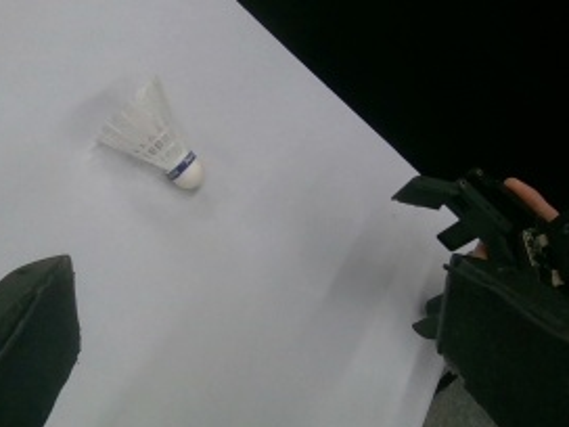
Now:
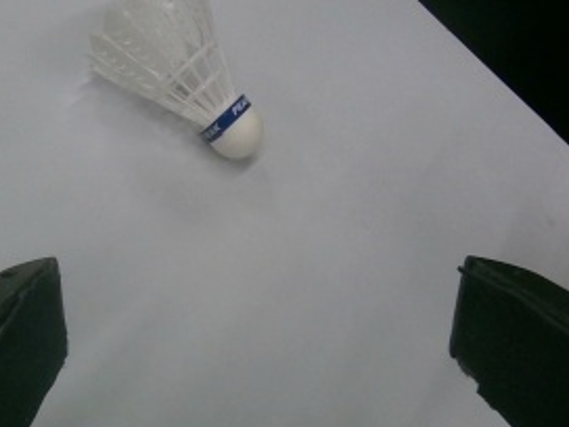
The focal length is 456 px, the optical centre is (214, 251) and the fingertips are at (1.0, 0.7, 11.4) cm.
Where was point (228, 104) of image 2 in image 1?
[182, 157]
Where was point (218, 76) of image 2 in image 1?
[176, 143]
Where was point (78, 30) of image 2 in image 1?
[85, 112]
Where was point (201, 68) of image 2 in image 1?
[166, 139]
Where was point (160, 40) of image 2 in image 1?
[142, 127]
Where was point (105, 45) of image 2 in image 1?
[111, 130]
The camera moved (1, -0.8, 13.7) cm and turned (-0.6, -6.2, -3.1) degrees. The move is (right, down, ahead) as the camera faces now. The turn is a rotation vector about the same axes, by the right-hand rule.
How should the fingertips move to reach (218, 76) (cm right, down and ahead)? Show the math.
In image 1: (176, 143)
Lens distortion: small
Corrected for the turn = (176, 143) rotated by (0.6, 6.2, 3.1) degrees = (231, 138)
Parallax in y = 138 - 76 = 62 px
Pixels from centre = 138 - 251 = -113 px
Depth = (focal length * move down - pixels from centre * move ahead) / parallax = (456 * (-0.8) - (-113) * 13.7) / 62 = (-364.8 - (-1548.1)) / 62 = 1183.3 / 62 = 19.1 cm
Right of the camera = (x - centre x) * depth / focal length = (218 - 214) * 19.1 / 456 = 0.2 cm
Down from the camera = (y - centre y) * depth / focal length = (76 - 251) * 19.1 / 456 = -7.3 cm
Offset = (right, down, depth) - fingertips = (0.2, -7.3, 19.1) - (1.0, 0.7, 11.4) = (-0.8, -8.0, 7.7) cm
Between the fingers? no
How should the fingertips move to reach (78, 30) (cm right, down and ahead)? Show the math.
In image 1: (85, 112)
Lens distortion: small
Corrected for the turn = (85, 112) rotated by (0.6, 6.2, 3.1) degrees = (144, 105)
Parallax in y = 105 - 30 = 75 px
Pixels from centre = 105 - 251 = -146 px
Depth = (focal length * move down - pixels from centre * move ahead) / parallax = (456 * (-0.8) - (-146) * 13.7) / 75 = (-364.8 - (-2000.2)) / 75 = 1635.4 / 75 = 21.8 cm
Right of the camera = (x - centre x) * depth / focal length = (78 - 214) * 21.8 / 456 = -6.5 cm
Down from the camera = (y - centre y) * depth / focal length = (30 - 251) * 21.8 / 456 = -10.6 cm
Offset = (right, down, depth) - fingertips = (-6.5, -10.6, 21.8) - (1.0, 0.7, 11.4) = (-7.5, -11.3, 10.4) cm
Between the fingers? no
